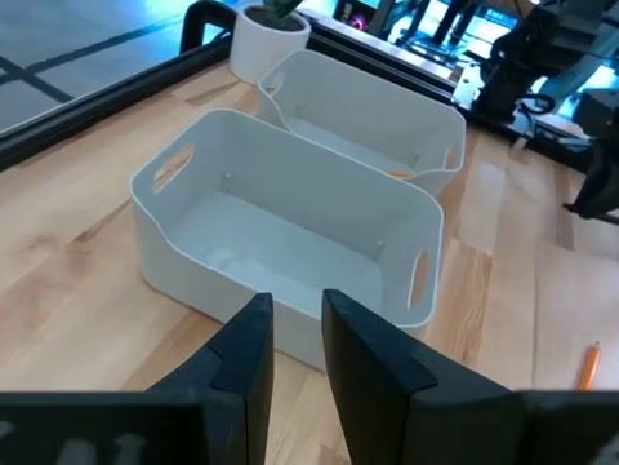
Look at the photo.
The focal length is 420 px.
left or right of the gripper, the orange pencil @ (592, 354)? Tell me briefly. To reach the orange pencil @ (592, 354), the hand has to go right.
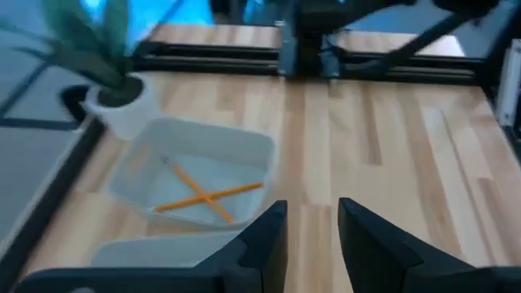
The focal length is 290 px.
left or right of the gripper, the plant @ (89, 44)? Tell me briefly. To reach the plant @ (89, 44), the hand has to go left.
